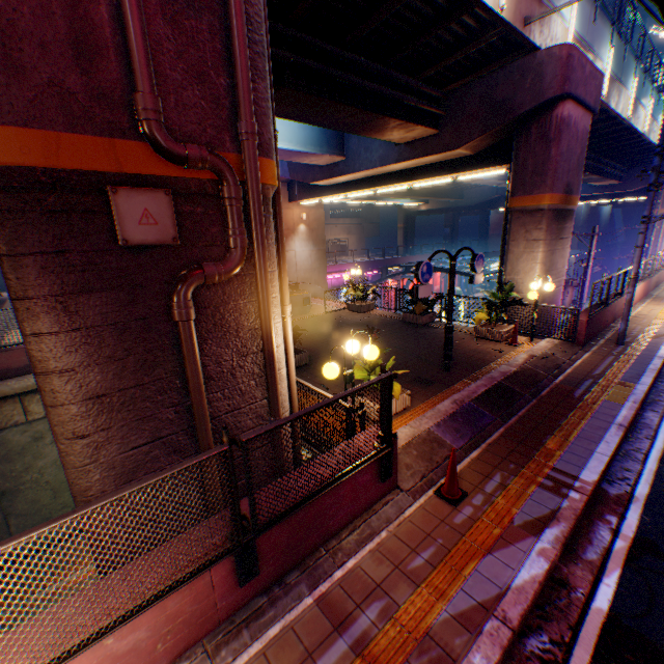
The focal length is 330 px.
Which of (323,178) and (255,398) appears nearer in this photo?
(255,398)

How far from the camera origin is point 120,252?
3650 millimetres

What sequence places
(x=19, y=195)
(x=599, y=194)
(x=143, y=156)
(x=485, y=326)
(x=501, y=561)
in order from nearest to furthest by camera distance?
(x=19, y=195)
(x=143, y=156)
(x=501, y=561)
(x=485, y=326)
(x=599, y=194)

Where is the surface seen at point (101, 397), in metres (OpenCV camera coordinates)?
(-2.64, 0.75, 3.79)

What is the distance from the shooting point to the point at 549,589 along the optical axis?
406 cm

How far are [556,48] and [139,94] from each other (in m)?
12.6

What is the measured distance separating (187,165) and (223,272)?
3.98 feet

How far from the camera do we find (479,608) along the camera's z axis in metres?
3.71

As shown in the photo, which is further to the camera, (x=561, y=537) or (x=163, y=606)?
(x=561, y=537)

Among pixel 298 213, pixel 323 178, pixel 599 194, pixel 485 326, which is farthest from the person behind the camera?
pixel 599 194

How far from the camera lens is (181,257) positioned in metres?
4.06

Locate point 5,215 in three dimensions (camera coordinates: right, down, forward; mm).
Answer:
(-3012, -1077, 3064)

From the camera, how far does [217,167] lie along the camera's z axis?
12.6ft

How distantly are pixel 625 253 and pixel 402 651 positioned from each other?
312 feet

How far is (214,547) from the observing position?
317 cm

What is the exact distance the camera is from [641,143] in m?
23.4

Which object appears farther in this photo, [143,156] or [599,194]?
[599,194]

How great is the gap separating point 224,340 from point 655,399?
10.3m

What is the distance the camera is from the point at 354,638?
3488mm

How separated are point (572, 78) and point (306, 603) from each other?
48.9ft

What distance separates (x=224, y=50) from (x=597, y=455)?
854cm

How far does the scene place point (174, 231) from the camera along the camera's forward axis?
150 inches

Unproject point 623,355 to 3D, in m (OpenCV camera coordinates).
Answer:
(9.29, 0.74, 10.59)
